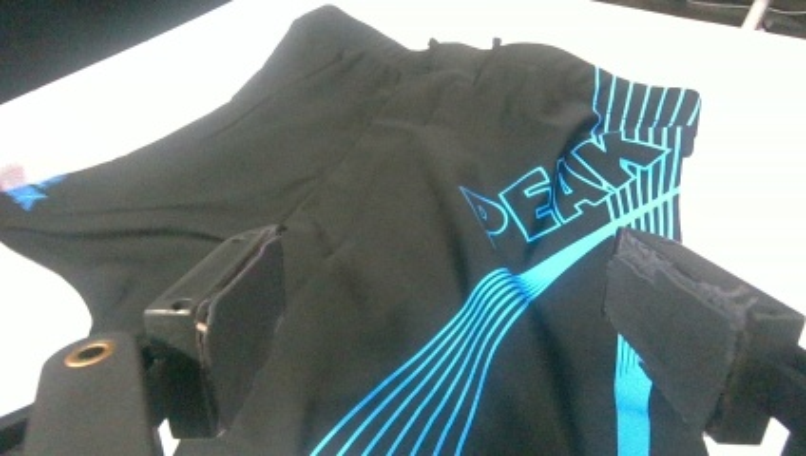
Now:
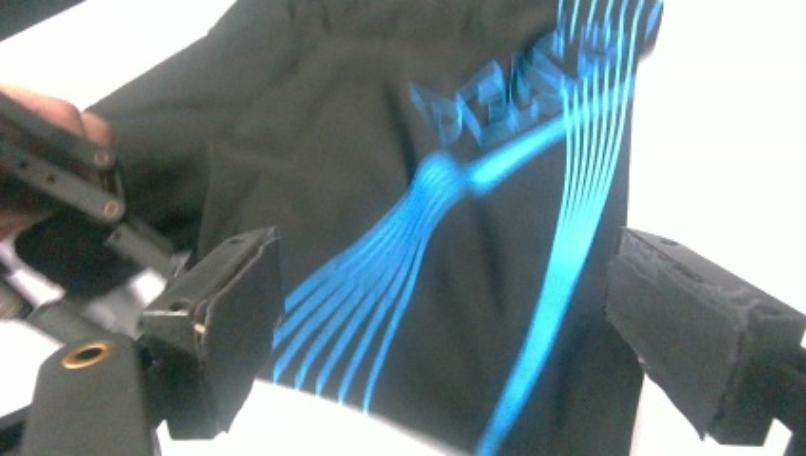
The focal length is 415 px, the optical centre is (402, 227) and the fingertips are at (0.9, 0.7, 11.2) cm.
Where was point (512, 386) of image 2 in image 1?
out of view
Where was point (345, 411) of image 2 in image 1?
out of view
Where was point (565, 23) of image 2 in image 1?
[600, 122]
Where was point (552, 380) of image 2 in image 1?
out of view
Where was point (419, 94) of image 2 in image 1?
[464, 190]
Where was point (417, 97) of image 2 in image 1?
[463, 194]
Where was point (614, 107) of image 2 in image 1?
[661, 203]
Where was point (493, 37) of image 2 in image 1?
[533, 131]
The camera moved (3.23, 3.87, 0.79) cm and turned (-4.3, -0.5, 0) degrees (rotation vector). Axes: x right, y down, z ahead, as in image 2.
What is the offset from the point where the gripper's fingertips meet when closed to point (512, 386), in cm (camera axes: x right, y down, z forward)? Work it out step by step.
In image 1: out of view, so can't triangulate
Depth by eye: about 15.3 cm
Right of the camera = (x - centre x) * depth / focal length = (512 - 402) * 15.3 / 415 = 4.1 cm
Down from the camera = (y - centre y) * depth / focal length = (386 - 227) * 15.3 / 415 = 5.9 cm
From the fingertips = (right, down, depth) - fingertips = (4.1, 5.9, 15.3) - (0.9, 0.7, 11.2) = (3.2, 5.2, 4.1) cm
Between the fingers? no
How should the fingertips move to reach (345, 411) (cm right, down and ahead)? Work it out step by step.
In image 1: out of view, so can't triangulate
Depth by eye: about 15.9 cm
Right of the camera = (x - centre x) * depth / focal length = (345 - 402) * 15.9 / 415 = -2.2 cm
Down from the camera = (y - centre y) * depth / focal length = (411 - 227) * 15.9 / 415 = 7.0 cm
From the fingertips = (right, down, depth) - fingertips = (-2.2, 7.0, 15.9) - (0.9, 0.7, 11.2) = (-3.1, 6.3, 4.7) cm
Between the fingers? no
